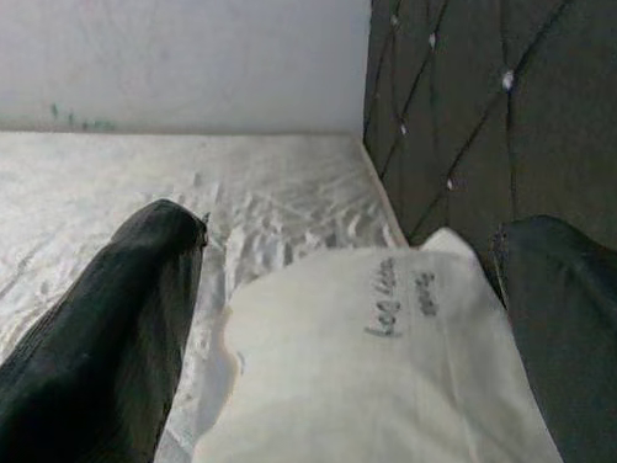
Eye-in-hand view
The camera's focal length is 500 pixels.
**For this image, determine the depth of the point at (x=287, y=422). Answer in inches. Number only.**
15

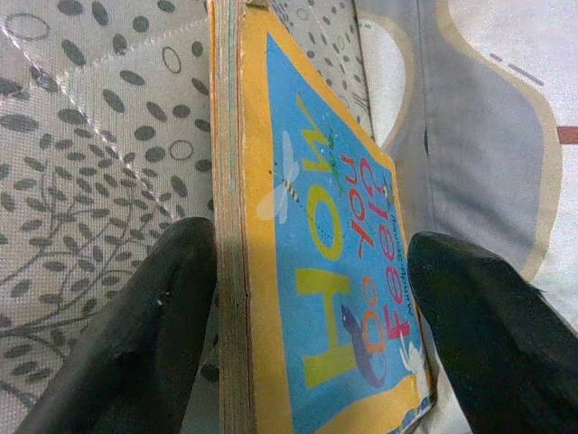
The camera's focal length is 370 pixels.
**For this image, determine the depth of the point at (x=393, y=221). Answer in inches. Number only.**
9

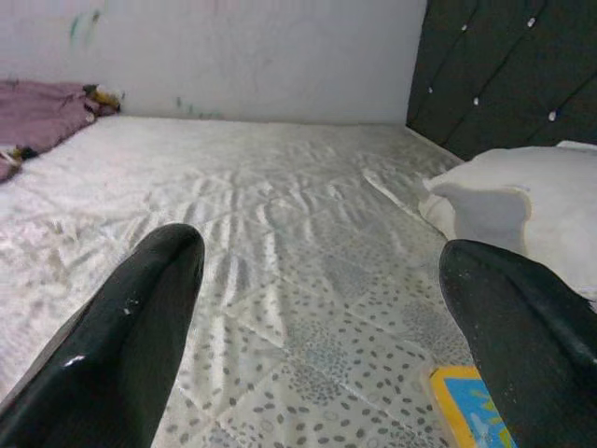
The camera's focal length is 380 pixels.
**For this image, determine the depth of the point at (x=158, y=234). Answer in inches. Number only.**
4

